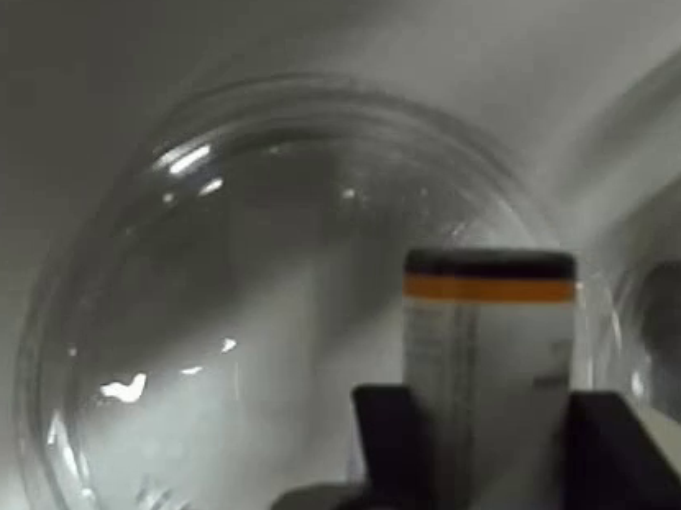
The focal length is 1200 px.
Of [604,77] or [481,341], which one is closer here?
[481,341]

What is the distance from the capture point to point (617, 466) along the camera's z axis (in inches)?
5.75

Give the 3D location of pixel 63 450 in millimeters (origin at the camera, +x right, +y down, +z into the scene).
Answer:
(-55, 39, 235)

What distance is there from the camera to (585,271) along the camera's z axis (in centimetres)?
25.7

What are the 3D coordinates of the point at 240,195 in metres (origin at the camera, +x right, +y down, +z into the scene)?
(-0.020, -0.011, 0.236)

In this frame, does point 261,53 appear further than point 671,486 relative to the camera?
Yes

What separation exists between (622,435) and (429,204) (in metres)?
0.101

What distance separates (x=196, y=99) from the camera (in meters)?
0.231

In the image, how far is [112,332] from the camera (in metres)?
0.234

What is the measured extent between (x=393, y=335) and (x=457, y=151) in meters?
0.039

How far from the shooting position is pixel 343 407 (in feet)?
0.814

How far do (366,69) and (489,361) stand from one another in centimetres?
9.5

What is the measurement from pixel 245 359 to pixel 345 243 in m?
0.031

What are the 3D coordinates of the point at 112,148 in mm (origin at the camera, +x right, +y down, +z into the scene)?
(-44, -20, 229)

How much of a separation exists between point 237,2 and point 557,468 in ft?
0.371

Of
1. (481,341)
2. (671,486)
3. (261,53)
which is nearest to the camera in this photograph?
(671,486)

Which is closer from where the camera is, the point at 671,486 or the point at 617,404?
the point at 671,486

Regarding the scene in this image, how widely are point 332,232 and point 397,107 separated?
2.8 cm

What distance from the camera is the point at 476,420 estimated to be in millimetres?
160

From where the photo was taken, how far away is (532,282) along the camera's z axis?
0.163 metres

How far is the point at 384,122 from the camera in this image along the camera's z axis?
0.241 m

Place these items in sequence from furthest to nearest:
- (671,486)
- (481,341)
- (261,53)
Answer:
(261,53) > (481,341) > (671,486)

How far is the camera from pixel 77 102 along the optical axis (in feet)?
0.741
